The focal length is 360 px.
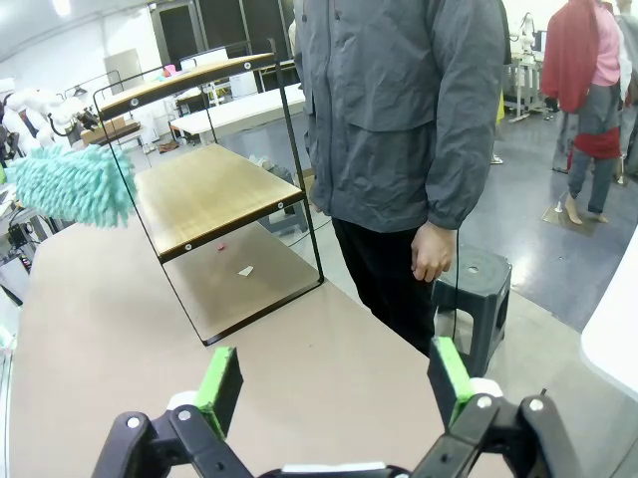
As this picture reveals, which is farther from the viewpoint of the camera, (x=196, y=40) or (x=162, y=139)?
(x=196, y=40)

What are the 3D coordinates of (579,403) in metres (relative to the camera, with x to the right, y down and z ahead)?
(0.928, 0.558, 0.950)

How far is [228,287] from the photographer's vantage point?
593 mm

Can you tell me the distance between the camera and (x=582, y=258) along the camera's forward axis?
5.164 ft

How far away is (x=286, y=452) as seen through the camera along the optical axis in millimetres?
339

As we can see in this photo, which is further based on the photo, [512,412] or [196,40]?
[196,40]

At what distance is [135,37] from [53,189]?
20.064ft

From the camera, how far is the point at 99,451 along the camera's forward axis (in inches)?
13.58

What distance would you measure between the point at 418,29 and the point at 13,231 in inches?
96.90

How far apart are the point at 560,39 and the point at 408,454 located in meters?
2.117

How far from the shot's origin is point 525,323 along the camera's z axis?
4.391 ft

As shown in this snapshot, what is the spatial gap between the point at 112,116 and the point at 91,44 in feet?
19.696

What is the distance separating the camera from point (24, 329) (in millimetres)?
566

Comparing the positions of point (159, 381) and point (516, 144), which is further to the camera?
point (516, 144)

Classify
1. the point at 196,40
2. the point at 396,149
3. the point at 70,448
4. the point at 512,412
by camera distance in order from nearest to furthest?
the point at 512,412 < the point at 70,448 < the point at 396,149 < the point at 196,40

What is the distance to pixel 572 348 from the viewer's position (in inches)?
45.65

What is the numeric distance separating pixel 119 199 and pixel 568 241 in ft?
6.974

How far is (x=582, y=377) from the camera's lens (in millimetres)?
1031

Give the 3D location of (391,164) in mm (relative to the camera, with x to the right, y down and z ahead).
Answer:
(127, -146, 616)

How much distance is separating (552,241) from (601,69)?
103.6cm

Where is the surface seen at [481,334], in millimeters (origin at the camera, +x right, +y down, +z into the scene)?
(548, 293, 1105)

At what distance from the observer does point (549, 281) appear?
1507 millimetres

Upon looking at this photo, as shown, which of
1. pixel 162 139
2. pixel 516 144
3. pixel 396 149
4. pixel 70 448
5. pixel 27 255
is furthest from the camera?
pixel 162 139
